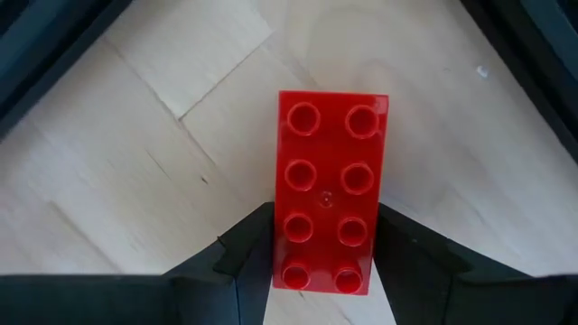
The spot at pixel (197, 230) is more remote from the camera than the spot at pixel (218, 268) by 5.1 centimetres.
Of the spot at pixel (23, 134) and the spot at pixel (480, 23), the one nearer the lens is the spot at pixel (480, 23).
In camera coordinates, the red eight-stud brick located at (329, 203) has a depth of 8.6 centimetres.
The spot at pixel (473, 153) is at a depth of 9.3 centimetres.
